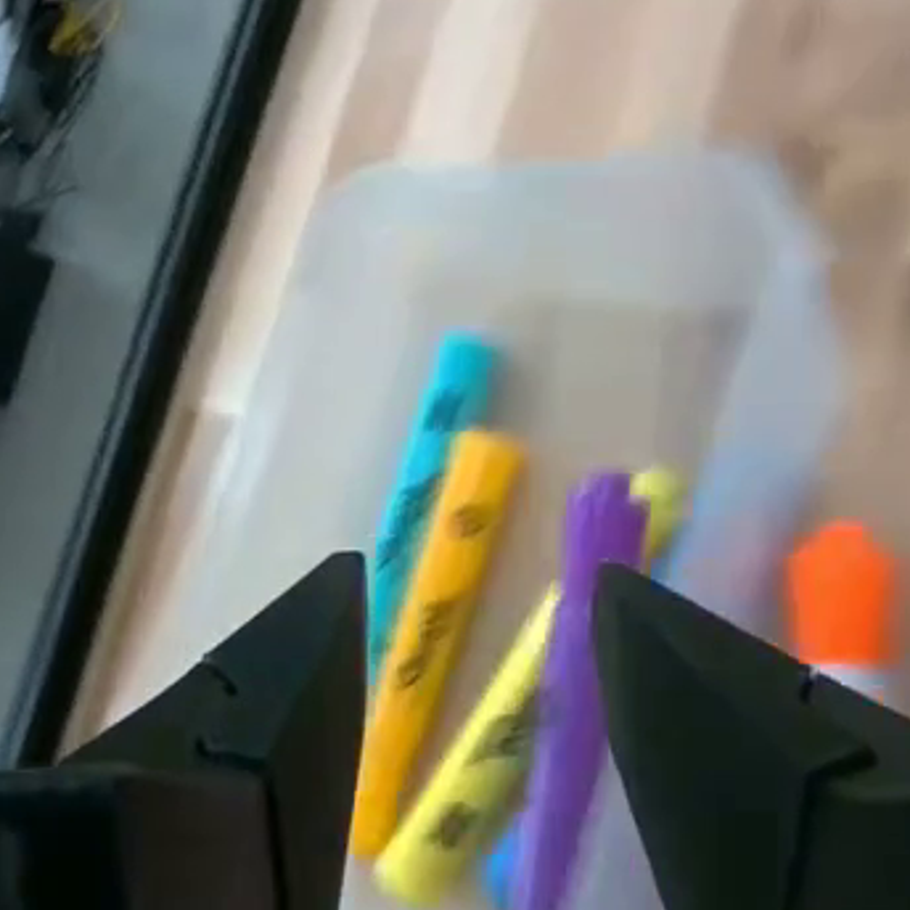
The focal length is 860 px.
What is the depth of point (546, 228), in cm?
26.5
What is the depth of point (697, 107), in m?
0.24
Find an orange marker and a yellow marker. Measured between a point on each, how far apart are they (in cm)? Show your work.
Orange marker: pixel (839, 572), depth ≈ 17.0 cm
Yellow marker: pixel (488, 456), depth ≈ 23.4 cm
Offset across the image ≈ 6.8 cm
Depth offset = 23.4 − 17.0 = 6.4 cm
Straight-line distance = √(offset across the image² + depth offset²) = √(6.8² + 6.4²) = 9.3 cm
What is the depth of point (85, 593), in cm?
36.7
